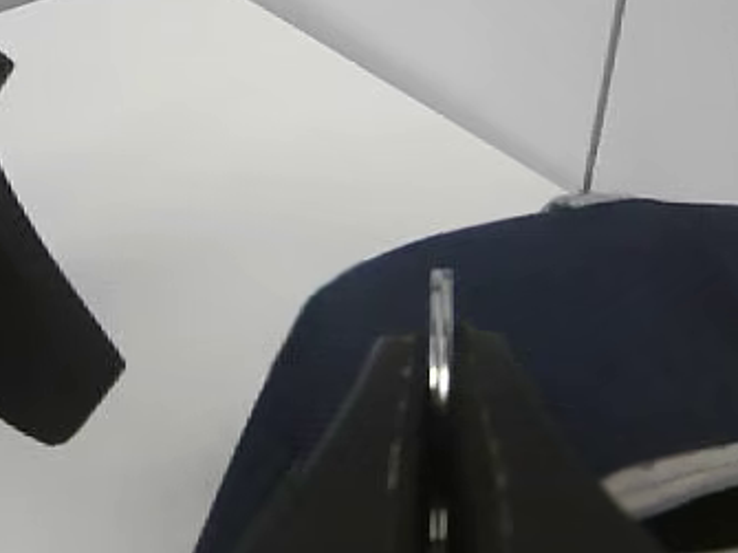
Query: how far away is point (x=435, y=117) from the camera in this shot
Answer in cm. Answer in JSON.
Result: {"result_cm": 67.3}
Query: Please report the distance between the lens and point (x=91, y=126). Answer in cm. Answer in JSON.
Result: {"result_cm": 66.4}
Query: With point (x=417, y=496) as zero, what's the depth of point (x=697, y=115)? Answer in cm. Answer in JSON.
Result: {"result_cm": 43.8}
